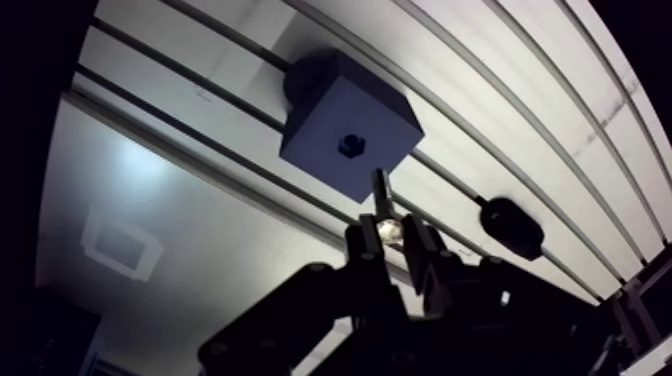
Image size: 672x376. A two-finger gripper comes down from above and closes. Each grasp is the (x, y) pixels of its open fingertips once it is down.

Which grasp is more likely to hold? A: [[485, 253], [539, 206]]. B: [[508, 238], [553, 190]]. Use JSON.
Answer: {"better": "A", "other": "finger_hits_object"}

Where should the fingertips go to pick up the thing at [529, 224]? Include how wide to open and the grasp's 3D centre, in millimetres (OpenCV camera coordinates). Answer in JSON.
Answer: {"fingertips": [[491, 251], [535, 210]], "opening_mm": 71, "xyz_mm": [216, 45, 393]}

